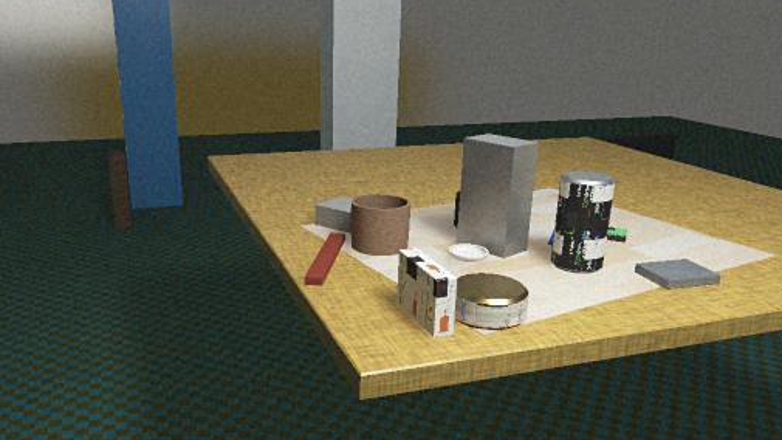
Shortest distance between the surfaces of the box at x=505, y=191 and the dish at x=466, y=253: 7 mm
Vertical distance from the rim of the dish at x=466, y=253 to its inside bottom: 8 mm
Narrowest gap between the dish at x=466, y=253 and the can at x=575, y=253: 82 mm
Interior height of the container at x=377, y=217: 62 mm
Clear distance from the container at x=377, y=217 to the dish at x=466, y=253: 59 mm
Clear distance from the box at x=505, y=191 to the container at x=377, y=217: 72 mm
